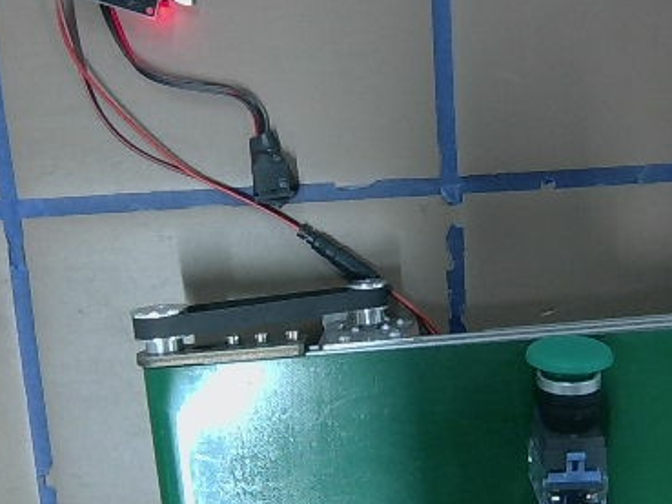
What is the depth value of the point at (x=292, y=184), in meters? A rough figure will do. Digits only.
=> 0.46
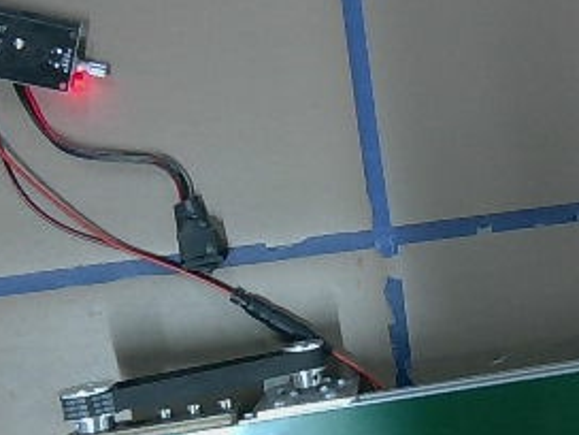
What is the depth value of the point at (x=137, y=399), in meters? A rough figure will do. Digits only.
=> 0.47
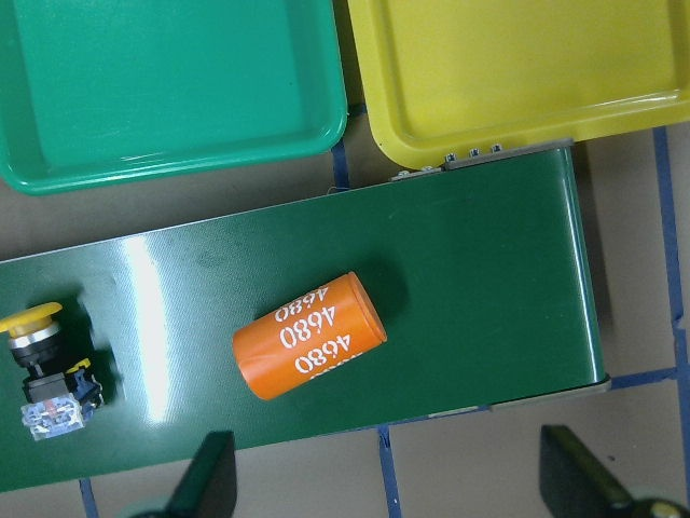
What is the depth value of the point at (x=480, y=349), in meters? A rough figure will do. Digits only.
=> 0.31
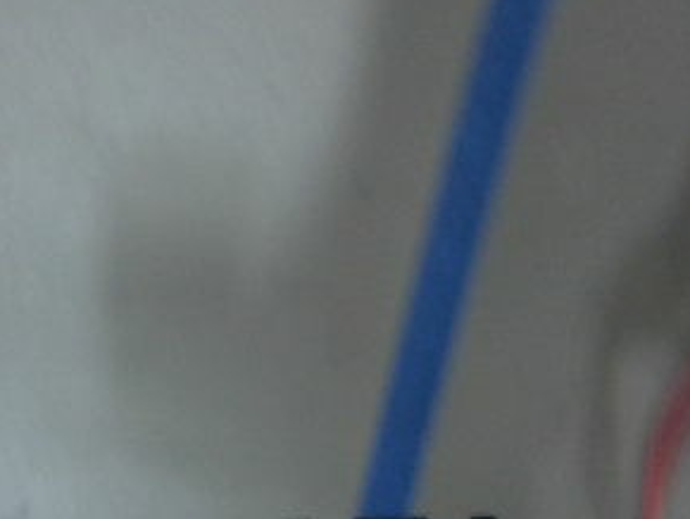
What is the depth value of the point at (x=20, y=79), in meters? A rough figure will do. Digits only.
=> 0.18
